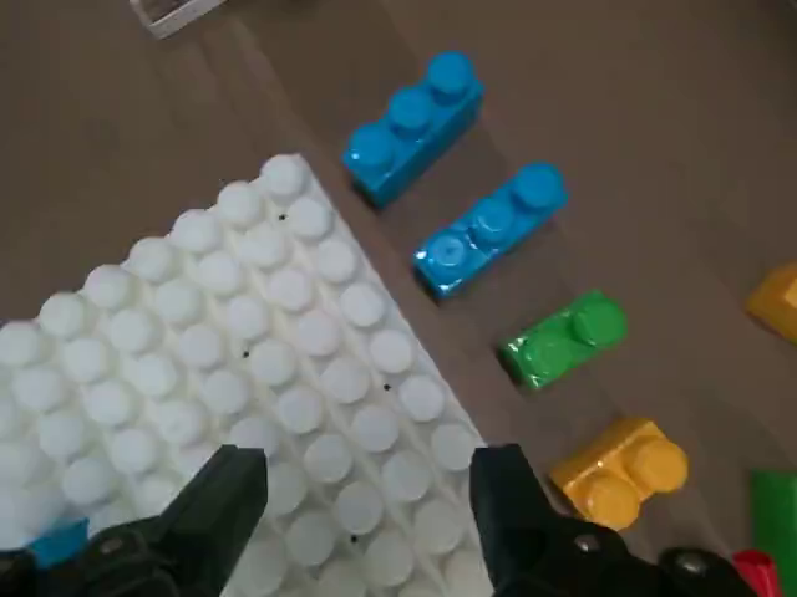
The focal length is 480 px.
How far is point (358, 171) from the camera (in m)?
0.289
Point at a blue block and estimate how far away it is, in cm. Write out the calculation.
Location: (391, 149)
Edge pixels: (356, 182), (472, 73)
Size in pixels = √((472 - 356)² + (182 - 73)²) = 159 px
Actual size ≈ 9.3 cm
Distance = focal length × actual size / size in pixels = 480 × 9.3 / 159 = 28.1 cm
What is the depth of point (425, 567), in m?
0.262
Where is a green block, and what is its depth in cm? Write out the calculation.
Location: (588, 326)
Edge pixels: (552, 316), (580, 363)
Size in pixels = √((580 - 552)² + (363 - 316)²) = 55 px
Actual size ≈ 3.0 cm
Distance = focal length × actual size / size in pixels = 480 × 3.0 / 55 = 26.2 cm
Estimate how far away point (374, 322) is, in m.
0.277
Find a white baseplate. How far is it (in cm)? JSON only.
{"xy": [247, 328], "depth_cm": 28.2}
